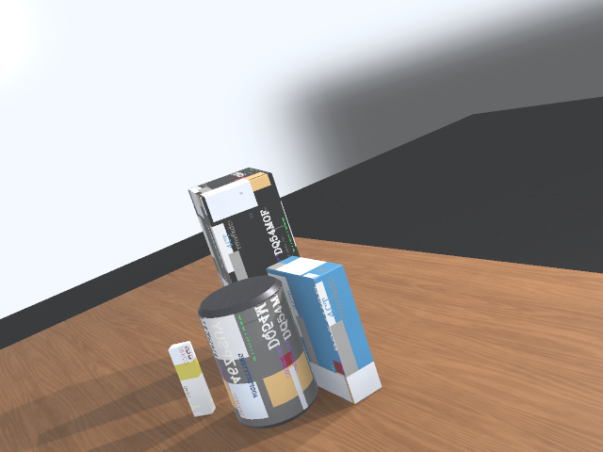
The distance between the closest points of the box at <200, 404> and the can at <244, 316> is 31 mm.
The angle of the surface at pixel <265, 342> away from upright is 0°.
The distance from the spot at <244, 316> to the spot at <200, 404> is 133 mm.
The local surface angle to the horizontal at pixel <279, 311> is 90°.
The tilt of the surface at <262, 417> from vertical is 0°.
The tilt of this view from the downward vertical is 77°.
